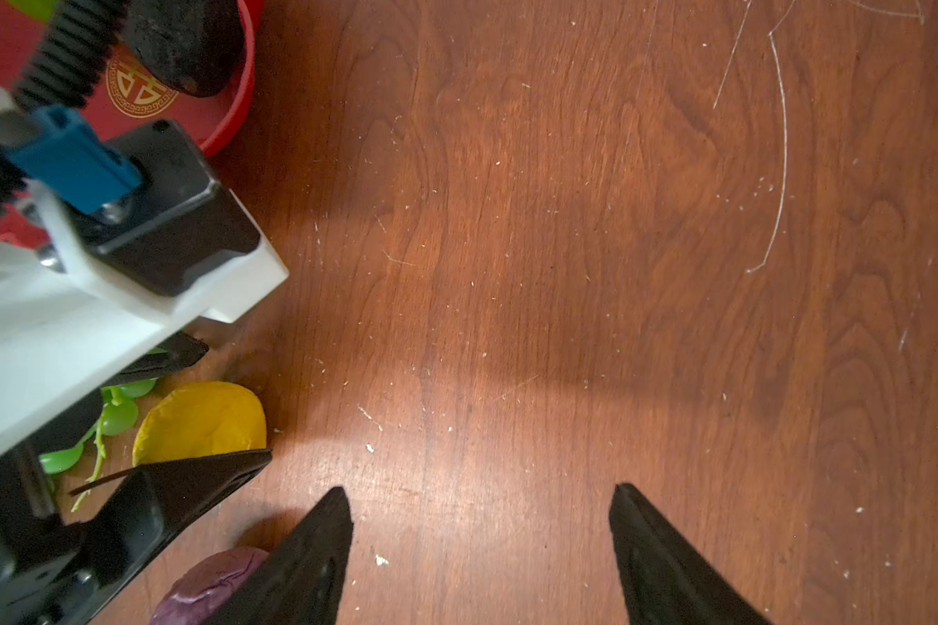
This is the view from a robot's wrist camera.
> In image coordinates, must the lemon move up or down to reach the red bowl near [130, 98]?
up
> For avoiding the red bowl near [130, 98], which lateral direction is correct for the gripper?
right
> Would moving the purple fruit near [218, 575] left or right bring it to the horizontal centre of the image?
right
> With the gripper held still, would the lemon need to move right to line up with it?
Yes
